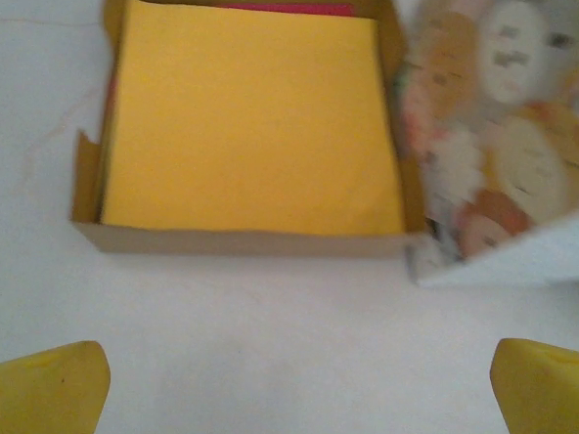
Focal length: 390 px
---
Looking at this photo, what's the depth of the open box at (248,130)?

0.282 metres

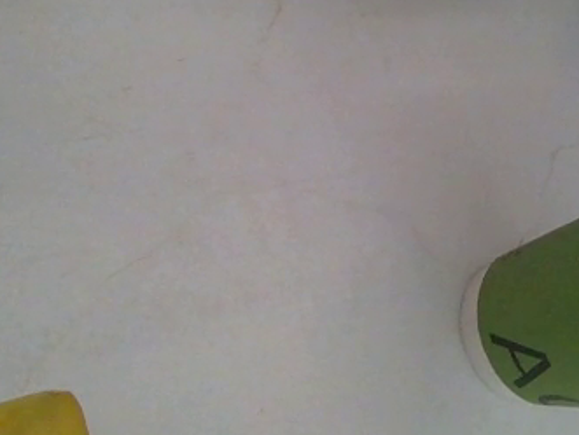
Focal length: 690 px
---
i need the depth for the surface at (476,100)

0.331 metres

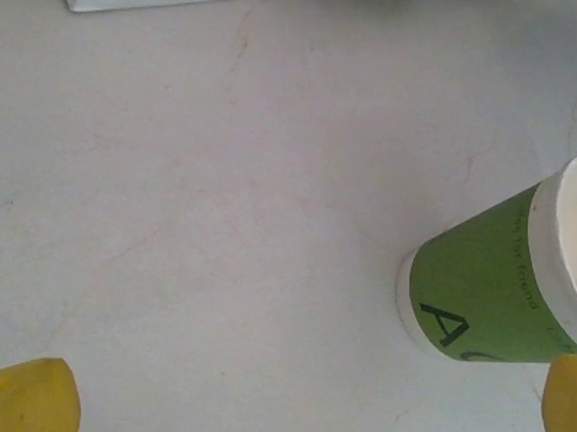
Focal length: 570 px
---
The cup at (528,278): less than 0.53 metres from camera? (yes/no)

yes

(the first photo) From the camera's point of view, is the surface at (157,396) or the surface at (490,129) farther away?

the surface at (157,396)

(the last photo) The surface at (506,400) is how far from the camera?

0.317 metres

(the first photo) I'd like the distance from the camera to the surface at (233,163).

0.272 metres

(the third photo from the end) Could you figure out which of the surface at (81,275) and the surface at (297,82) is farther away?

the surface at (297,82)

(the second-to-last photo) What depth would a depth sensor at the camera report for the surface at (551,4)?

0.384 metres

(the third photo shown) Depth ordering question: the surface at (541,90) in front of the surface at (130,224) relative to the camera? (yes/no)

no

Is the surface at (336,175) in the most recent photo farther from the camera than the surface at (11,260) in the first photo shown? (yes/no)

yes

